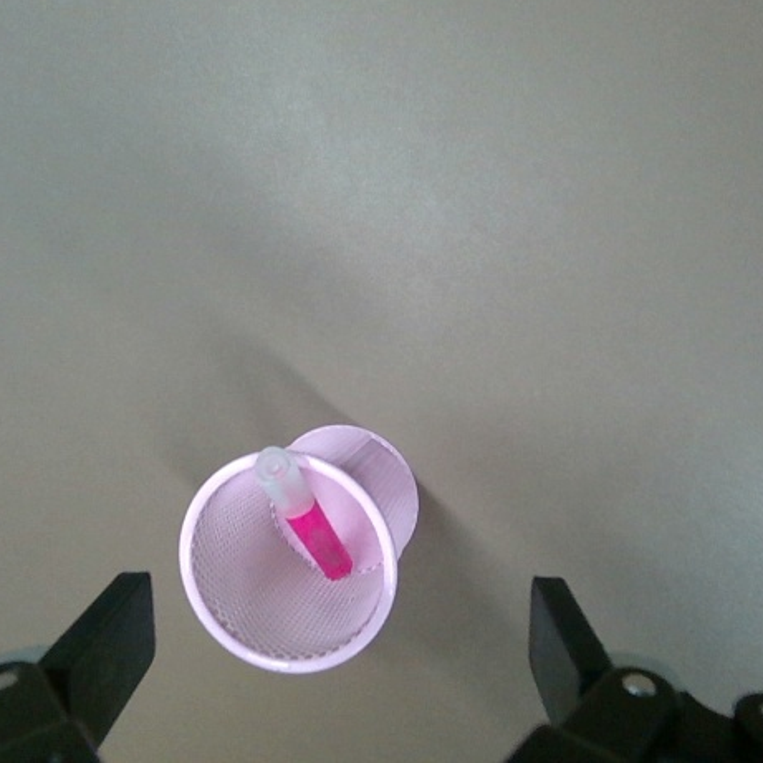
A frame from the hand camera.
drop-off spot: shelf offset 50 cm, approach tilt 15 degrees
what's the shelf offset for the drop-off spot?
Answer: the shelf offset is 50 cm.
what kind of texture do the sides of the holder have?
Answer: a fine mesh
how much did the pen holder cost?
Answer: i can't tell its price from the photo.
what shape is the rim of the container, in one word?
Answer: round
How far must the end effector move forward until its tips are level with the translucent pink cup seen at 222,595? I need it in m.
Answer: 0.109 meters
